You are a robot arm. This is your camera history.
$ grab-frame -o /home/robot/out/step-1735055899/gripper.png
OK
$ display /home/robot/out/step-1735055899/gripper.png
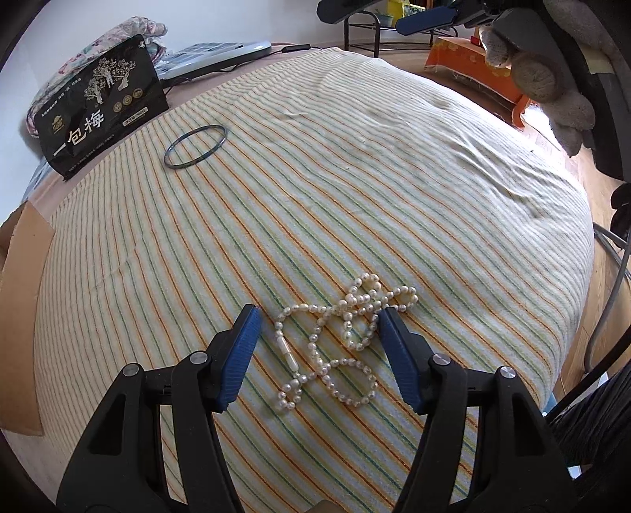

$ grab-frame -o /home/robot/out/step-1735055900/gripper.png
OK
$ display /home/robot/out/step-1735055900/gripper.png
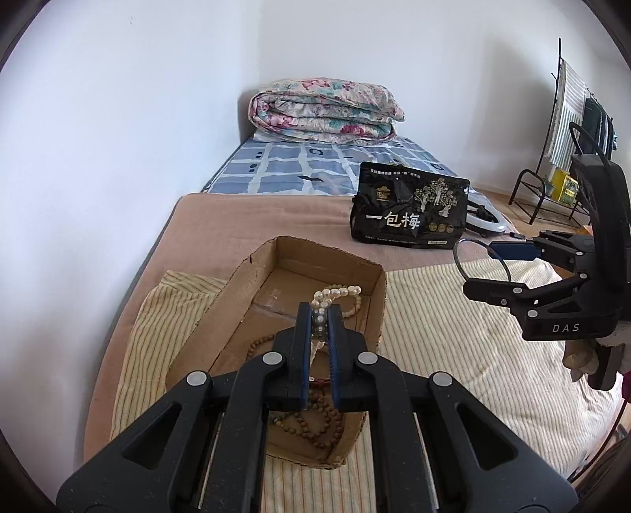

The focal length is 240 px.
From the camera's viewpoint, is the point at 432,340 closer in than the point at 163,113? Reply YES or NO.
YES

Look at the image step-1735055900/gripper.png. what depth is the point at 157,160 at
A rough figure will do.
39 centimetres

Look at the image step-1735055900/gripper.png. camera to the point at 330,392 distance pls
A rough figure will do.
23 centimetres

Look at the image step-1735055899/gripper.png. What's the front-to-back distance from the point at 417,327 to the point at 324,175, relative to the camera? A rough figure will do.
6 centimetres

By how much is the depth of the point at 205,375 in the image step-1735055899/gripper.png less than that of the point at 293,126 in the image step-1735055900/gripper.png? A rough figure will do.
94 centimetres

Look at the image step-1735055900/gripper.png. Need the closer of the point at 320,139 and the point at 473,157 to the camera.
The point at 320,139

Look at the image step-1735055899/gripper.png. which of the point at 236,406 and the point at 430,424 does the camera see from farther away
The point at 236,406

